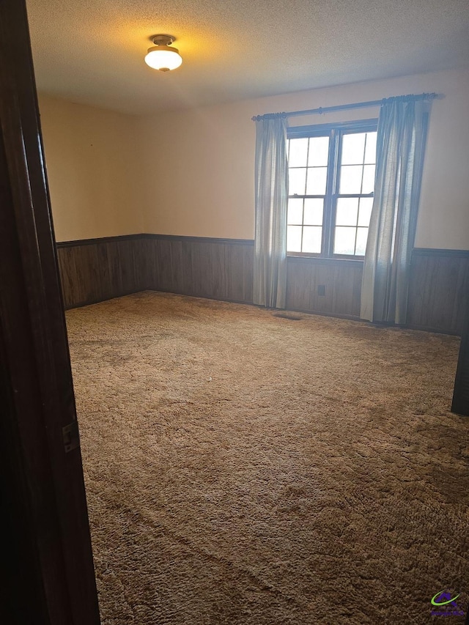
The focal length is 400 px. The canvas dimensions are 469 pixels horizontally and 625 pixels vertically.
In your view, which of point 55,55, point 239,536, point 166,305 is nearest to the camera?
point 239,536

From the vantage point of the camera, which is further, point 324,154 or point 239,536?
point 324,154

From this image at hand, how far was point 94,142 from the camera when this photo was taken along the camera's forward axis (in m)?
5.23

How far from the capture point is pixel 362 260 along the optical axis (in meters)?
4.48

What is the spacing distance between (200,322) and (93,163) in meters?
2.66

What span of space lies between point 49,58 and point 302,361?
3.35 meters

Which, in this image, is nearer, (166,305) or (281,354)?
(281,354)

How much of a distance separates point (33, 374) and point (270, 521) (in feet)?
4.91

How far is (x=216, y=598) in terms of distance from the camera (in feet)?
4.56

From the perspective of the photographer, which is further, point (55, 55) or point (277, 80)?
point (277, 80)

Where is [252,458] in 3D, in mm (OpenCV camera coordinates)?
(97, 784, 2139)

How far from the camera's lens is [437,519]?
68.1 inches

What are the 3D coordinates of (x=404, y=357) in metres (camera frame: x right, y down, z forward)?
(1.50, 0.39, 3.51)

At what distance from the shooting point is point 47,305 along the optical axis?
22.1 inches

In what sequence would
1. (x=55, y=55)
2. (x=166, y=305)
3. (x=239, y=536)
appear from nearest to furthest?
(x=239, y=536), (x=55, y=55), (x=166, y=305)

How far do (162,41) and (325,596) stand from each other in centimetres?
356

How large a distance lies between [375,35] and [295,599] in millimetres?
3491

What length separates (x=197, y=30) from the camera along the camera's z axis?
2838 mm

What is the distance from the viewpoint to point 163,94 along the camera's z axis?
4.55 m

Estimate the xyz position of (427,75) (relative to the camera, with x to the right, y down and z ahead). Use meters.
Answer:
(1.83, -2.24, 3.77)

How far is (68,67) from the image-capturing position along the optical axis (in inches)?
142

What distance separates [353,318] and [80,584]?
427cm

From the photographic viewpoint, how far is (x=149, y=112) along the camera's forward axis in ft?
18.1
